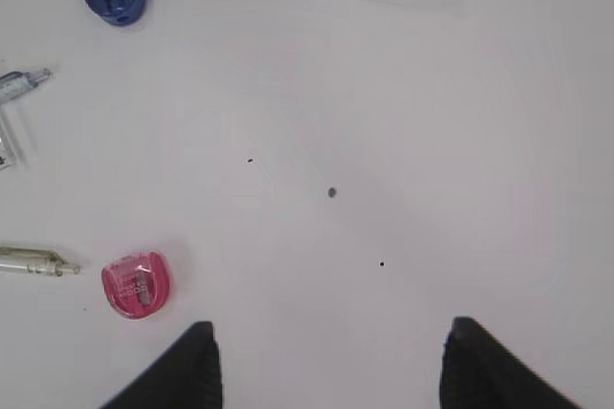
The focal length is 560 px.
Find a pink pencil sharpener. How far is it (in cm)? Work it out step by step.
Position in the image: (136, 282)
Endpoints: (128, 256), (148, 316)
Apparent size = √((148 - 128)² + (316 - 256)²) = 63 px
Actual size ≈ 4.1 cm
Depth = focal length · actual size / apparent size = 560 · 4.1 / 63 = 36.4 cm
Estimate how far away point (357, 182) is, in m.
0.377
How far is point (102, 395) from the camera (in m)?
0.375
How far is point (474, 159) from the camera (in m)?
0.376
